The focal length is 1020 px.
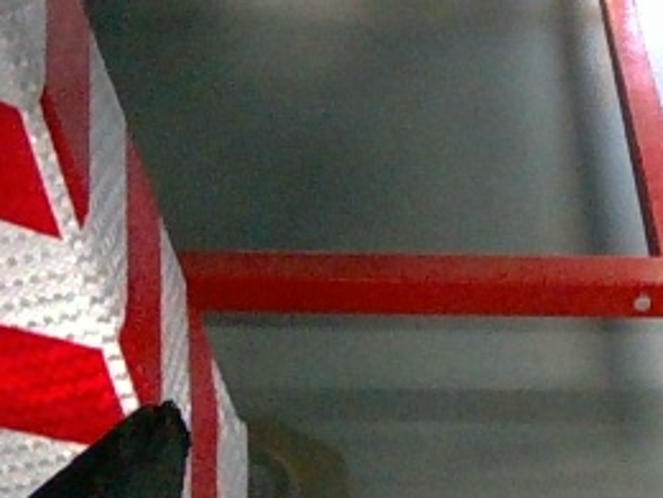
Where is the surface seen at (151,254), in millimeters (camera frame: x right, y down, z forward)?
(-104, 3, 634)

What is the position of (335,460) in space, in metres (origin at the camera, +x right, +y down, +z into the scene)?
(0.005, 0.174, 0.862)

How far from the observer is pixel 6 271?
53.0 centimetres

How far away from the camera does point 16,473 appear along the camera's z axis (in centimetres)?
57.9

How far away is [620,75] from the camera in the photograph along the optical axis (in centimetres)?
119.2

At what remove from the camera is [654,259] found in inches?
33.74

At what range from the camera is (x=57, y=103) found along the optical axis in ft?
1.699

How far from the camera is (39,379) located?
0.556m

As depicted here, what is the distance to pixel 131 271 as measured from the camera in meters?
0.590

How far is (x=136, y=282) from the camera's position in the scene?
598mm

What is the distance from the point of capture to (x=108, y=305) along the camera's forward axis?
1.807ft
